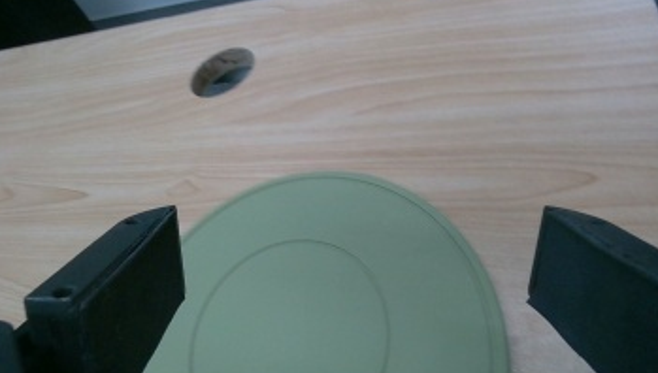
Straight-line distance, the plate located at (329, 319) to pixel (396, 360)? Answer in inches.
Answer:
That's roughly 1.2 inches.
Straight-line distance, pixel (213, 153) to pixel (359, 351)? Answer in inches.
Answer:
That's roughly 5.7 inches.
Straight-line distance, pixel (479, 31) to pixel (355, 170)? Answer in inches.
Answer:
That's roughly 4.4 inches.
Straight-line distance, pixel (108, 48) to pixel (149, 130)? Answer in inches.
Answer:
That's roughly 5.7 inches.
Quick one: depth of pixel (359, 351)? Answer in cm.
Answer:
Depth: 14.9 centimetres.
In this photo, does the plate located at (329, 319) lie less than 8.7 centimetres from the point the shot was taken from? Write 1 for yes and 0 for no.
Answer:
0
